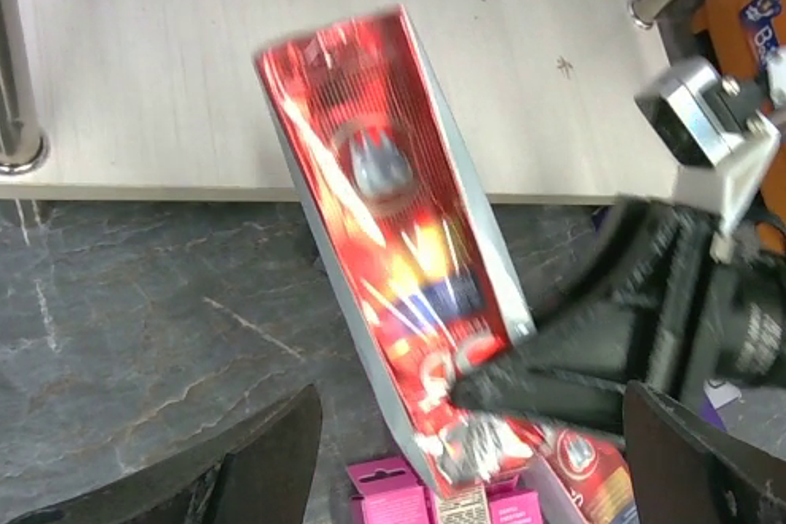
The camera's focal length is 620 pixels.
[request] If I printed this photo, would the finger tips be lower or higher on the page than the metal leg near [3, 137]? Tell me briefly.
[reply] The finger tips are lower in the photo.
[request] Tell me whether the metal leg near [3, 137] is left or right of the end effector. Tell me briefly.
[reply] The answer is left.
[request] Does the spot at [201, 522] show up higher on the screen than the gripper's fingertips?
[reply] No.
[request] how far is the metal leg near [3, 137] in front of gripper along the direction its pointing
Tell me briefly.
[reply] Approx. 5.5 inches.
